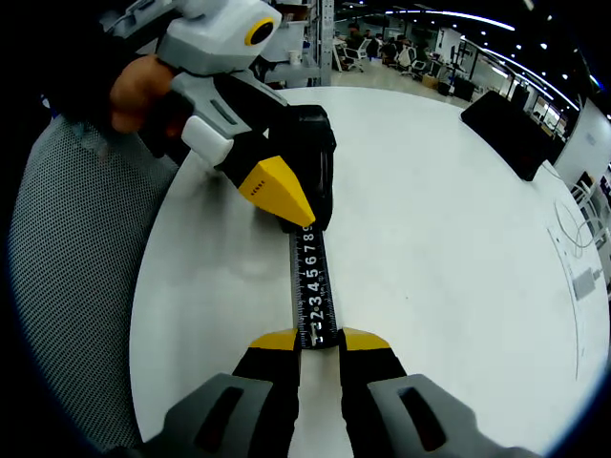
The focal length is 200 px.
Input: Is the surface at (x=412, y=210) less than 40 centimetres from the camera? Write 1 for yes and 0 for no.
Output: 1
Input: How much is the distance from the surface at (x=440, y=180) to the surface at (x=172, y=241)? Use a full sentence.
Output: The distance separating the surface at (x=440, y=180) and the surface at (x=172, y=241) is roughly 307 millimetres.
